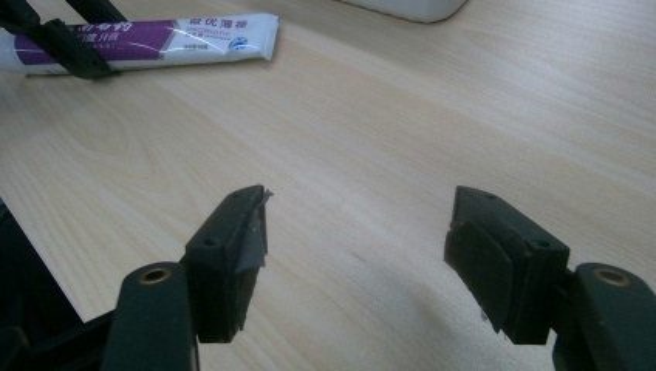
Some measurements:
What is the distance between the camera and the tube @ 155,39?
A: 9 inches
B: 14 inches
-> A: 9 inches
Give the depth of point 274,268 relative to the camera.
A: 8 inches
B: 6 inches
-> B: 6 inches
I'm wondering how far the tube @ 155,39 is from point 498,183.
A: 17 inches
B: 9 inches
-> B: 9 inches
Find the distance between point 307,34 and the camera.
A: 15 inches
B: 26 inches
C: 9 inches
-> C: 9 inches
